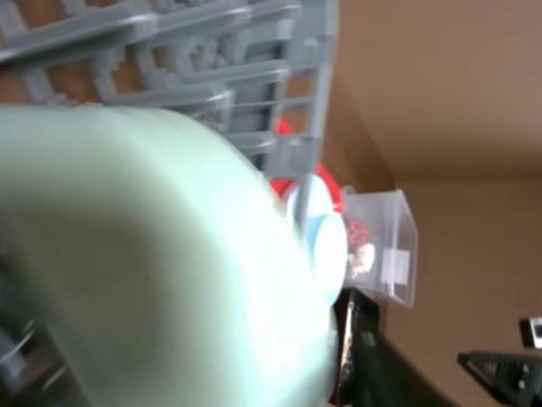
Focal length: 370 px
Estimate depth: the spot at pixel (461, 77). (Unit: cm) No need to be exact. 59
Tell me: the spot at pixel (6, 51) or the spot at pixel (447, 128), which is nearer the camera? spot at pixel (6, 51)
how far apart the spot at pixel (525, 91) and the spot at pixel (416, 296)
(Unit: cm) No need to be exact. 66
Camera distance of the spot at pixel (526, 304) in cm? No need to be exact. 92
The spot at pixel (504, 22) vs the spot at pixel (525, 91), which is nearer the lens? spot at pixel (504, 22)
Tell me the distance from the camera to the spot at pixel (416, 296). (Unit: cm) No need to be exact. 106
